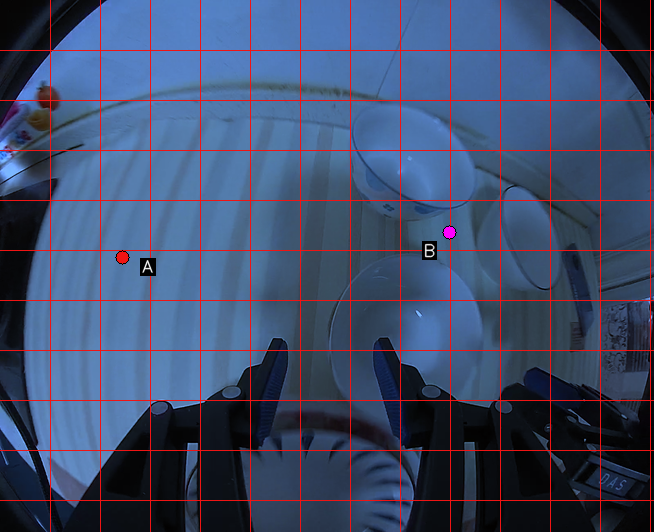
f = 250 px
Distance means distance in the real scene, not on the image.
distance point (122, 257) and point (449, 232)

It comes to 0.353 m.

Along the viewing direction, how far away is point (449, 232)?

About 0.255 m.

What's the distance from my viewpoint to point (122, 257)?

Close to 0.195 m.

